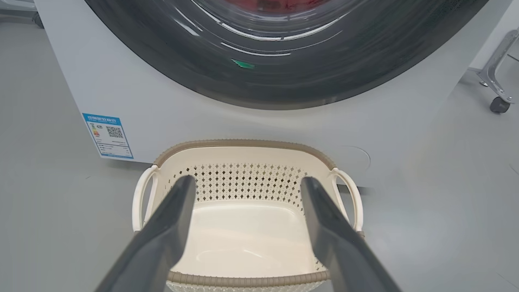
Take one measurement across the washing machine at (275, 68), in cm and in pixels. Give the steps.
True span ≈ 57.4 cm
Edge pixels: (61, 68), (467, 68)
Apparent span = 467 - 61 = 406 px
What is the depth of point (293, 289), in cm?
32.2
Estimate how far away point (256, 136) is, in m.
0.456
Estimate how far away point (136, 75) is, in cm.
38.0
